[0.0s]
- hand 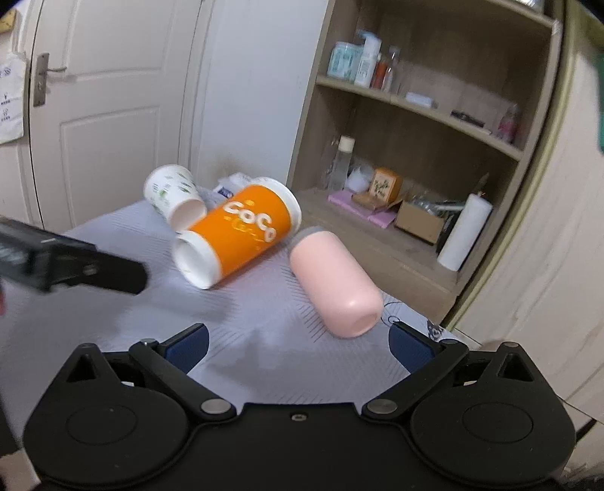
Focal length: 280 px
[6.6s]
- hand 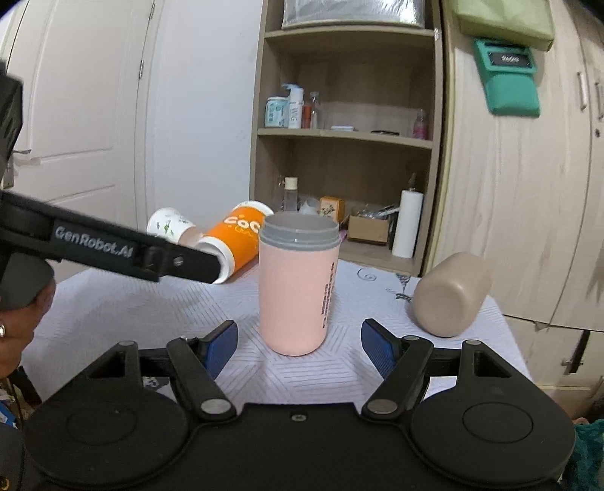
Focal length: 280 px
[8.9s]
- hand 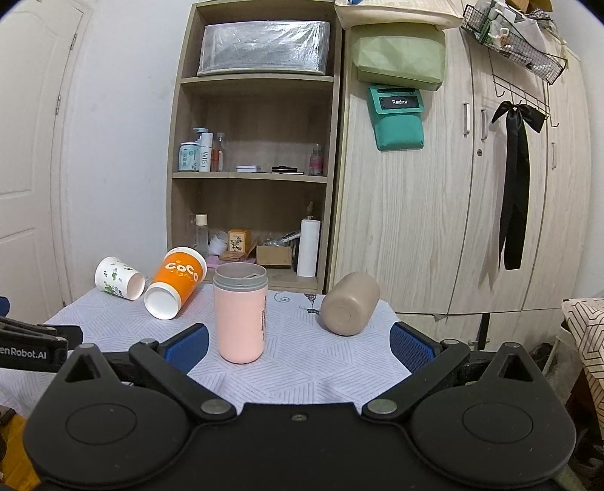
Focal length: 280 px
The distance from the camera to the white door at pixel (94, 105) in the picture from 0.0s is 76.9 centimetres.
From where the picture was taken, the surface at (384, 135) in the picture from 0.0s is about 74.6 centimetres away.
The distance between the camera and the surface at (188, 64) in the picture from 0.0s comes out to 101.3 centimetres.
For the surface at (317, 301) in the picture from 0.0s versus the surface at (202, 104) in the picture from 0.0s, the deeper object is the surface at (202, 104) in the picture from 0.0s.
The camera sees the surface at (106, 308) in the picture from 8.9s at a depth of 39.6 centimetres.
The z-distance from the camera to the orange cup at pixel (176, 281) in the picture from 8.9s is 40.8 centimetres.
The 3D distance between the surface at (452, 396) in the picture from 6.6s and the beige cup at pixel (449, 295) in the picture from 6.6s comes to 21.8 centimetres.
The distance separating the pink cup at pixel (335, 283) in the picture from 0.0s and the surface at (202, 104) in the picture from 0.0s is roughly 136.7 centimetres.
